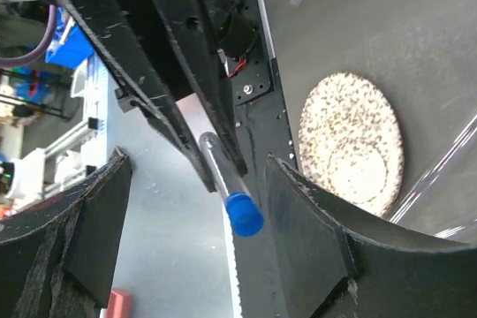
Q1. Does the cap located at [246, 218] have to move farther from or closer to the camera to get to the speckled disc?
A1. farther

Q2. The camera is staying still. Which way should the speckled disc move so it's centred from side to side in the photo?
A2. left

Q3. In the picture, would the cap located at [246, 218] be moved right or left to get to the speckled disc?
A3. right

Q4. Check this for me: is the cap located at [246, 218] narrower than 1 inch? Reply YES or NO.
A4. YES

